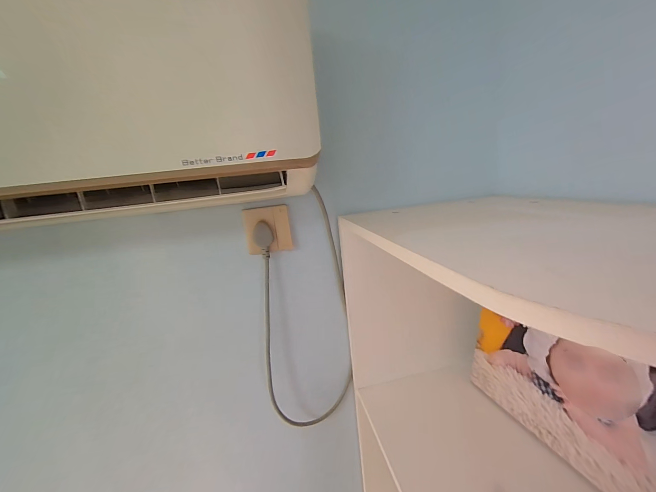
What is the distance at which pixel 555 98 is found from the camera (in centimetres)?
52.5

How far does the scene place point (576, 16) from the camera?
47.5cm

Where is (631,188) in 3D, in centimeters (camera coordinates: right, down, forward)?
(48.7, -9.2, 46.3)

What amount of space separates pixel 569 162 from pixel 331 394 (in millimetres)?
706

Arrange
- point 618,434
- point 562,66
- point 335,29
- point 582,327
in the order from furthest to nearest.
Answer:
point 335,29 → point 562,66 → point 618,434 → point 582,327

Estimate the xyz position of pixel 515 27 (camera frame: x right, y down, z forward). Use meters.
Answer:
(0.346, -0.404, 0.532)

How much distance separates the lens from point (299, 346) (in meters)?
0.652

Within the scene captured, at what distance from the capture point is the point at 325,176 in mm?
636

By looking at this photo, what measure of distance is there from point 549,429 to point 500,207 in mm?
374

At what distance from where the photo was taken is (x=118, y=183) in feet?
1.125

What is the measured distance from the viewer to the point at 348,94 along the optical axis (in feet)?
2.065

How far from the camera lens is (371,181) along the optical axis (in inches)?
26.46

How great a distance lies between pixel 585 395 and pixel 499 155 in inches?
17.70

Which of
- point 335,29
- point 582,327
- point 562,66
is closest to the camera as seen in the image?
point 582,327

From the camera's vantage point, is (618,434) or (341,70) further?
(341,70)

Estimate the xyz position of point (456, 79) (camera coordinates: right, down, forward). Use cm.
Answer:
(26.8, -34.8, 60.2)

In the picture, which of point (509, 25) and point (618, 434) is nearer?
point (618, 434)

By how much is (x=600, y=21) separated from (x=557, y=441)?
0.670 meters

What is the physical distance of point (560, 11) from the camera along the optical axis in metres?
0.489

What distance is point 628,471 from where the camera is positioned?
1.232ft

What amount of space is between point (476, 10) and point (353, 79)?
0.845 feet

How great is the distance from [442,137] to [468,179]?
0.113 m

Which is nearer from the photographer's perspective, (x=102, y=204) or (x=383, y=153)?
(x=102, y=204)
